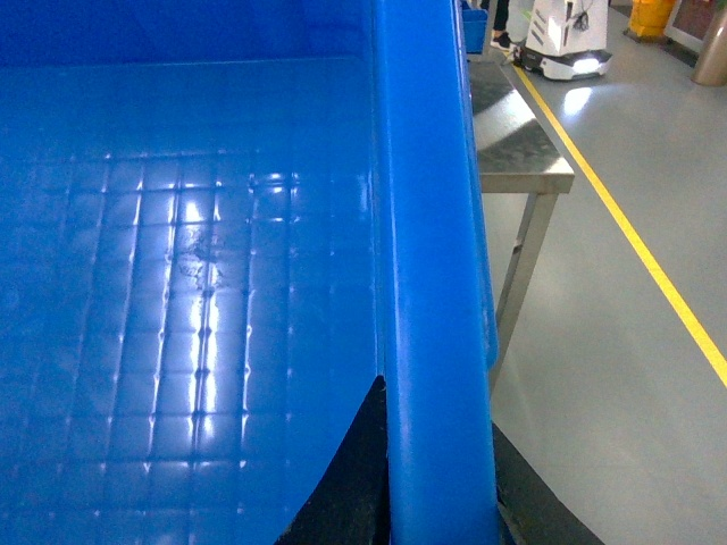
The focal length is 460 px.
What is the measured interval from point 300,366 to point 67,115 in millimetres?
219

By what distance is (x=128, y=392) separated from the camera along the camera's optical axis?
22.7cm

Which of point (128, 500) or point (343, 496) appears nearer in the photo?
point (343, 496)

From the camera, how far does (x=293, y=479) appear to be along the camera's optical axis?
0.705ft

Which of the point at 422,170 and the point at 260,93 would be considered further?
the point at 260,93

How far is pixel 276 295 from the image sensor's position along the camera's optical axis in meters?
0.239

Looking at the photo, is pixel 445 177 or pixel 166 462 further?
pixel 166 462

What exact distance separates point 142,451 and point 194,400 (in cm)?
3.3

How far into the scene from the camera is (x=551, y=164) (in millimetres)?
836

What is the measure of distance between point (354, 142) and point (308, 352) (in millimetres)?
127

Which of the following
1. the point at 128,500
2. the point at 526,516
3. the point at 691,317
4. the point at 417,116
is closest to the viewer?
the point at 526,516

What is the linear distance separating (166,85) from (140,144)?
0.148 feet

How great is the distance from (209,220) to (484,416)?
8.59 inches

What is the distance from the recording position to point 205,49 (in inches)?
11.21

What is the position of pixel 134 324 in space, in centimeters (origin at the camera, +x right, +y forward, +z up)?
(-12.3, 23.7, -2.2)

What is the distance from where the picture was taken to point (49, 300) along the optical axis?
0.246 m

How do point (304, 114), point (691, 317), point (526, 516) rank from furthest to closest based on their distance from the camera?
point (691, 317) > point (304, 114) > point (526, 516)

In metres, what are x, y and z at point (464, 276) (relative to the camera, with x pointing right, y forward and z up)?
(0.015, 0.073, 0.001)

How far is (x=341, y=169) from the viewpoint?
0.848 feet

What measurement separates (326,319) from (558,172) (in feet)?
2.352

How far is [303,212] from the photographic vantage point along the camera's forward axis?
24.9 cm

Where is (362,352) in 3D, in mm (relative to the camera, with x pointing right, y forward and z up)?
(-4, 235, -37)

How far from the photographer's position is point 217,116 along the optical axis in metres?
0.271
